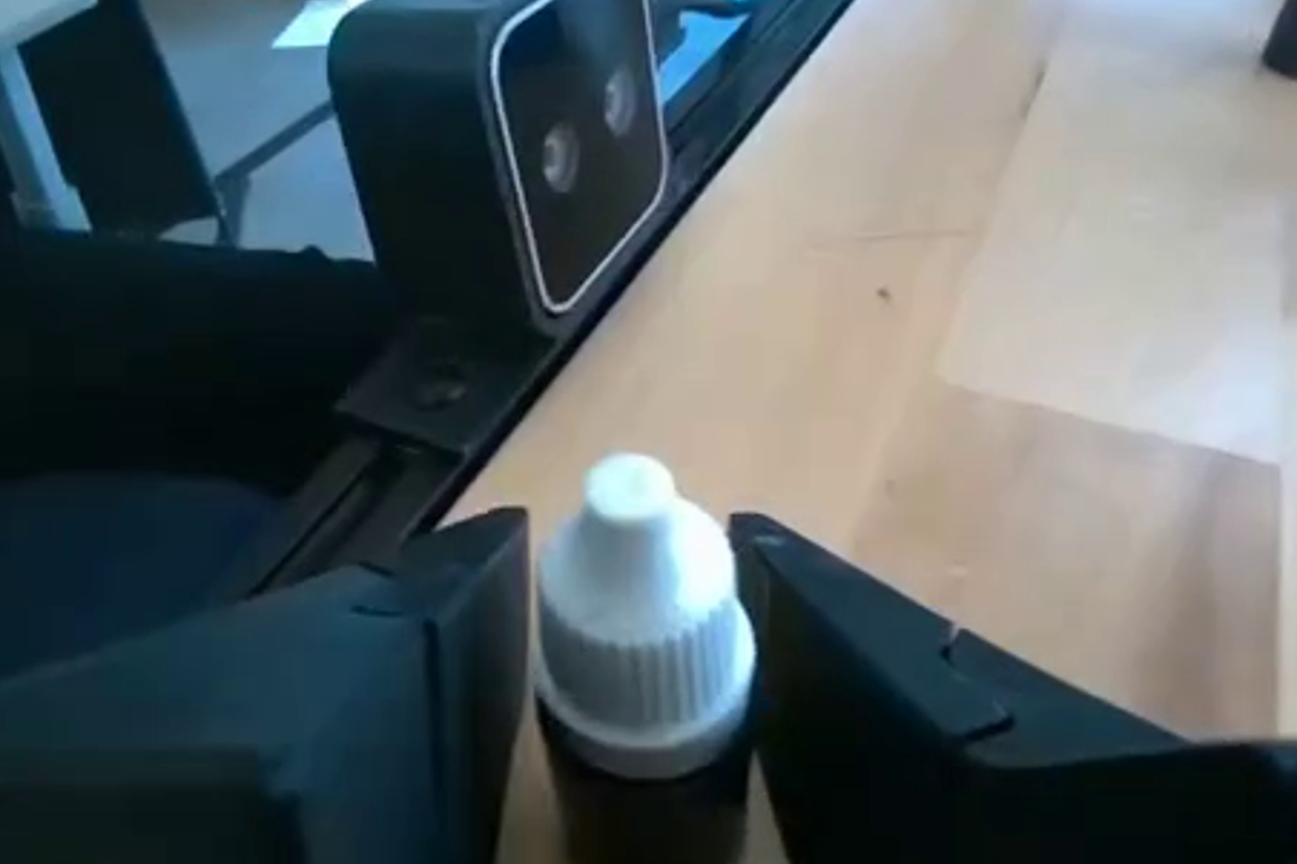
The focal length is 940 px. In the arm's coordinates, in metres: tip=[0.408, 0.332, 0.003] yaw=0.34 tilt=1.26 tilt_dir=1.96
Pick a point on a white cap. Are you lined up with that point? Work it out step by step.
White cap: pixel (644, 658)
Spot straight below the gripper: (649, 593)
Error right in the picture: about -0.001 m
Error up in the picture: about -0.035 m
Picture right, in the arm's axes = (cos(yaw), sin(yaw)) = (cos(0.34), sin(0.34)) = (0.943, 0.333)
Picture up, in the arm's axes = (-sin(yaw), cos(yaw)) = (-0.333, 0.943)
Move = error right * picture right + error up * picture up = -0.001 * (0.943, 0.333) + (-0.035) * (-0.333, 0.943) = (0.011, -0.033) m
Target = tip + move = (0.408, 0.332) + (0.011, -0.033) = (0.419, 0.299) m
Length of the move = sqrt(0.011^2 + (-0.033)^2) = 0.035 m
Lined up (within 0.02 m)? 0.035 >= 0.02, so no
